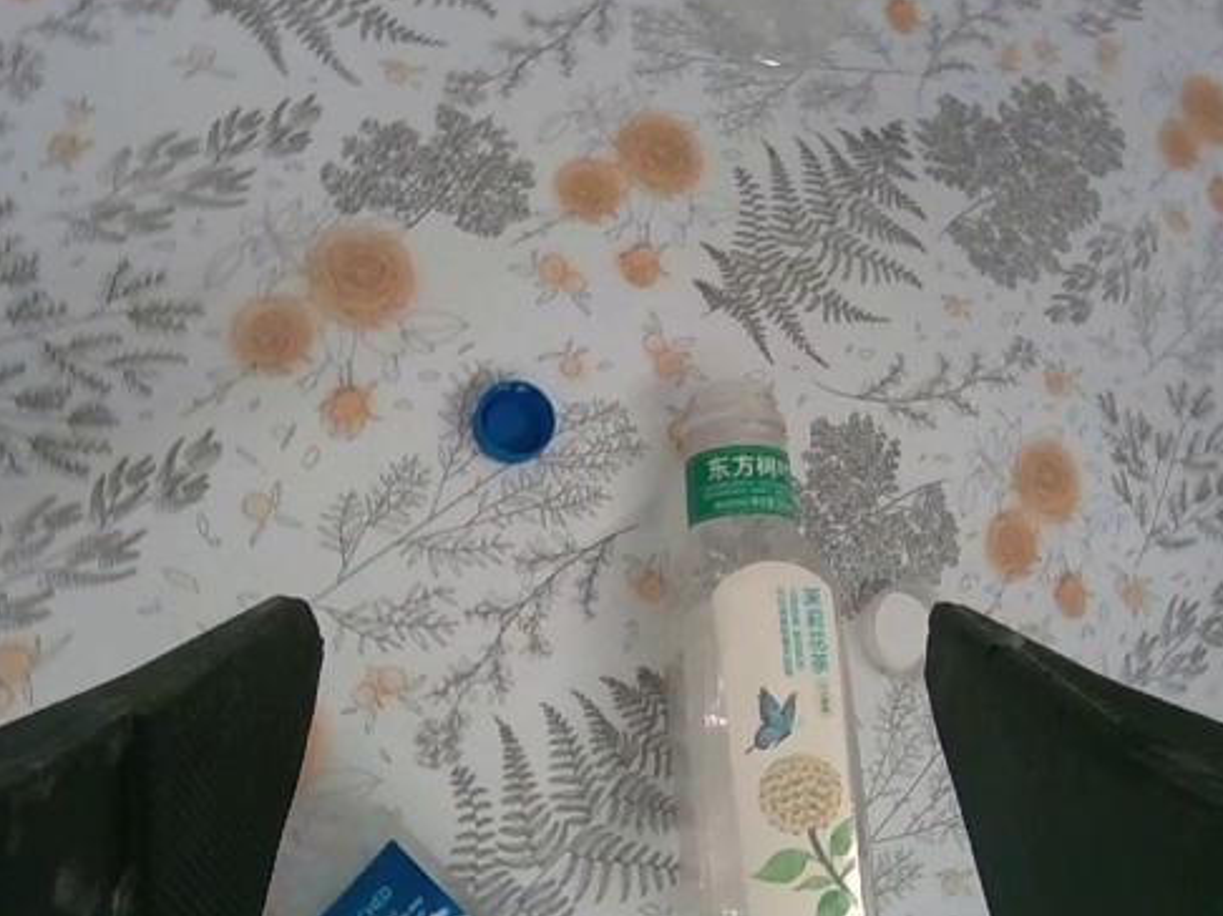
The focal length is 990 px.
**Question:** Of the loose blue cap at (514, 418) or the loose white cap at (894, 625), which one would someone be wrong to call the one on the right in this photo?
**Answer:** The loose blue cap.

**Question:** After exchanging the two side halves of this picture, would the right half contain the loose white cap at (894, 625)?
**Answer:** No.

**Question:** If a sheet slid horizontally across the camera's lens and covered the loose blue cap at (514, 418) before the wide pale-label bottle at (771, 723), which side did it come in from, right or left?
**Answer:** Left.

